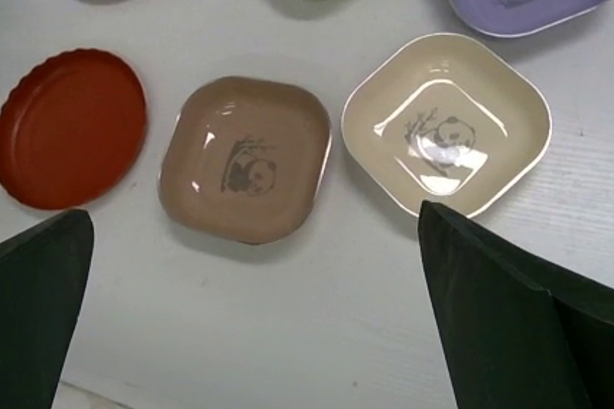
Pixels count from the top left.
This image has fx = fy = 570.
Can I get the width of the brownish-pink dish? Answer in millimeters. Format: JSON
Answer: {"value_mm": 138}
